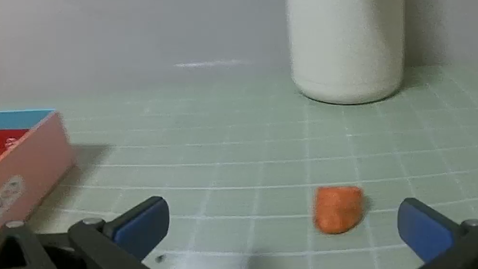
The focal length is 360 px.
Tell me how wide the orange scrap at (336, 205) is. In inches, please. roughly 1.2 inches
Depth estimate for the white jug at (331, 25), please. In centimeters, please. Estimated at 33.5 centimeters.
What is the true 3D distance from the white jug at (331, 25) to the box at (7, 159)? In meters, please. About 0.311 meters apart.
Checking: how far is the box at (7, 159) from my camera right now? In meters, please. It's about 0.211 meters away.
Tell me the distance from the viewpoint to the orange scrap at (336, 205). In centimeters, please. I'd say 20.8 centimeters.
